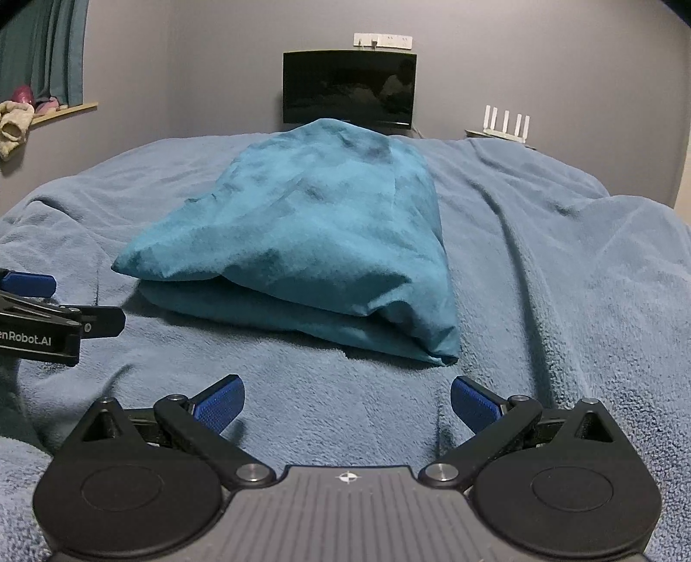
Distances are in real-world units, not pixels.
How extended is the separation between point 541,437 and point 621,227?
1.340ft

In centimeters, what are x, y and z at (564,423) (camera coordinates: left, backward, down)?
(-5.8, -7.0, 3.3)

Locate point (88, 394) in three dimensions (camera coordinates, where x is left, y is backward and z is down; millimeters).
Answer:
(199, -174, 69)

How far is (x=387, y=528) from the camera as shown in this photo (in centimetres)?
4.4

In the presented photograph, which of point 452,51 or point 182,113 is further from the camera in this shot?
point 182,113

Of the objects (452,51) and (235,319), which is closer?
(235,319)

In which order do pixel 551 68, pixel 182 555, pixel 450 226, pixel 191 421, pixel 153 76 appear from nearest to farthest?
pixel 182 555 → pixel 191 421 → pixel 450 226 → pixel 551 68 → pixel 153 76

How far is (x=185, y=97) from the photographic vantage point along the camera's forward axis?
1.805 meters

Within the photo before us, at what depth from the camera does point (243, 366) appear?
219 millimetres

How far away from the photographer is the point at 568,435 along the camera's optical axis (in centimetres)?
6.3

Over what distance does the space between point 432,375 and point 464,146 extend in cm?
90.7

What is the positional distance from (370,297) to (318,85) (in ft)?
5.986

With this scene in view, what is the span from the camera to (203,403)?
97mm

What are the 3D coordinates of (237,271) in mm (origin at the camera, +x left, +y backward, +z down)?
(82, -220, -23)

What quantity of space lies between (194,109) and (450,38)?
5.943 ft

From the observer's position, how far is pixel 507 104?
1.440 metres

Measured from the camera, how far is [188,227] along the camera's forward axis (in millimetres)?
250

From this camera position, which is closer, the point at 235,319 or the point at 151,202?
the point at 235,319

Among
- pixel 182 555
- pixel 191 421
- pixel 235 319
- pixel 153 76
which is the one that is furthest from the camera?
pixel 153 76

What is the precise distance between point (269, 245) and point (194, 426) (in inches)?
6.39

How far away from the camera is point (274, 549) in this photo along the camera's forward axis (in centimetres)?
3.9

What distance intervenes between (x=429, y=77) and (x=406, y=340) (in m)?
1.870

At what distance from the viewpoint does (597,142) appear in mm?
1362
